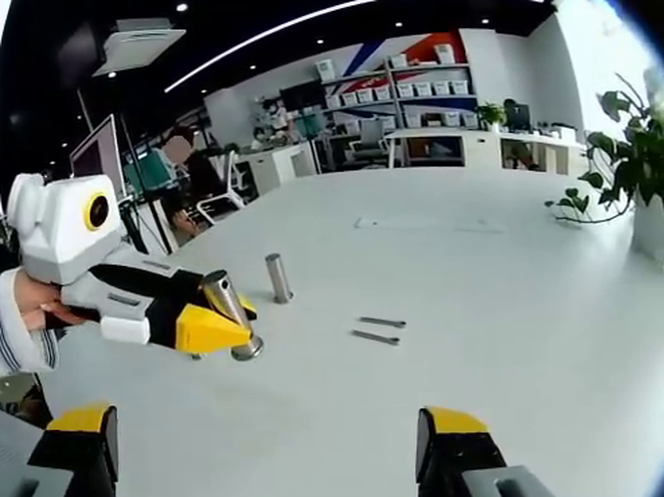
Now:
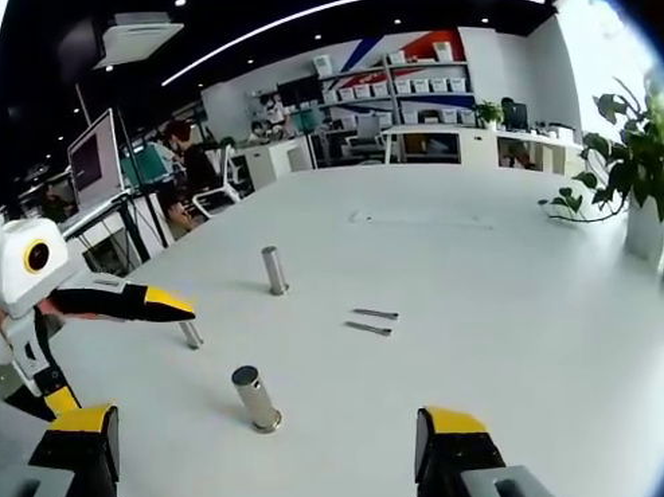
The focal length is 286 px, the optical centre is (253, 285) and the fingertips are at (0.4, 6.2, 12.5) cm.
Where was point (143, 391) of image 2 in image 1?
[143, 400]
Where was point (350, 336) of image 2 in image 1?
[356, 344]
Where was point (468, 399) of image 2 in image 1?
[471, 404]
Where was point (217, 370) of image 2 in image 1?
[219, 378]
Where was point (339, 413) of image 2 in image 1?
[344, 421]
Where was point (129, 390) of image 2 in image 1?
[129, 399]
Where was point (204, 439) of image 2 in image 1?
[205, 447]
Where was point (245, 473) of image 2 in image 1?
[246, 480]
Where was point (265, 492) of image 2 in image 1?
out of view
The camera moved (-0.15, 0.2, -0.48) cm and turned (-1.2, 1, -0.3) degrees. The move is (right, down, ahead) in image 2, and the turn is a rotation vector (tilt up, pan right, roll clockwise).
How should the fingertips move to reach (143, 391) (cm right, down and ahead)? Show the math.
In image 1: (143, 400)
Lens distortion: too large to triangulate
Depth by eye ≈ 29.3 cm
Right of the camera ≈ -12.6 cm
Down from the camera ≈ 12.1 cm
Offset = (right, down, depth) - fingertips = (-12.6, 12.1, 29.3) - (0.4, 6.2, 12.5) = (-13.0, 5.9, 16.8) cm
Between the fingers? no
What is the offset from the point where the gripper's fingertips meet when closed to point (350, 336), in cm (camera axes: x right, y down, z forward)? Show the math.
In image 1: (356, 344)
Lens distortion: small
Without the rotation = (356, 344) rotated by (1.2, -1, 0.3) degrees = (350, 338)
Disparity in y = 338 - 336 = 2 px, too small to triangulate
Depth by eye ≈ 28.3 cm
Right of the camera ≈ 10.1 cm
Down from the camera ≈ 5.3 cm
Offset = (right, down, depth) - fingertips = (10.1, 5.3, 28.3) - (0.4, 6.2, 12.5) = (9.7, -0.9, 15.8) cm
Between the fingers? no
